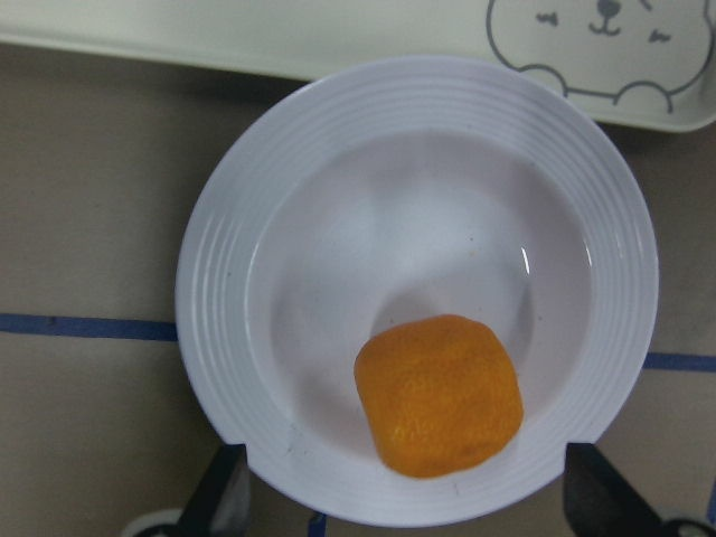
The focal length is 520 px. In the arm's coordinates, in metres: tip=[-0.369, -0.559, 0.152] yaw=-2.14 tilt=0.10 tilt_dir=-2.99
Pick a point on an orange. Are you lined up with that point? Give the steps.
Orange: pixel (436, 379)
Spot straight below the gripper: (374, 356)
Error right in the image ≈ 0.027 m
Error up in the image ≈ -0.004 m
Image right, in the arm's axes = (cos(yaw), sin(yaw)) = (cos(-2.14), sin(-2.14)) = (-0.539, -0.842)
Image up, in the arm's axes = (-sin(yaw), cos(yaw)) = (0.842, -0.539)
Move = error right × image right + error up × image up = 0.027 × (-0.539, -0.842) + (-0.004) × (0.842, -0.539) = (-0.018, -0.021) m
New position = tip + move = (-0.369, -0.559) + (-0.018, -0.021) = (-0.387, -0.580) m
Distance to move = √((-0.018)² + (-0.021)²) = 0.028 m
Lined up (within 0.02 m)? 0.028 ≥ 0.02, so no
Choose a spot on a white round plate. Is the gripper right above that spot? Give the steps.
White round plate: pixel (414, 187)
Spot straight below the gripper: (374, 356)
Error right in the image ≈ 0.025 m
Error up in the image ≈ 0.079 m
Image right, in the arm's axes = (cos(yaw), sin(yaw)) = (cos(-2.14), sin(-2.14)) = (-0.539, -0.842)
Image up, in the arm's axes = (-sin(yaw), cos(yaw)) = (0.842, -0.539)
Move = error right × image right + error up × image up = 0.025 × (-0.539, -0.842) + 0.079 × (0.842, -0.539) = (0.053, -0.064) m
New position = tip + move = (-0.369, -0.559) + (0.053, -0.064) = (-0.316, -0.623) m
Distance to move = √(0.053² + (-0.064)²) = 0.083 m
Lined up (within 0.02 m)? 0.083 ≥ 0.02, so no
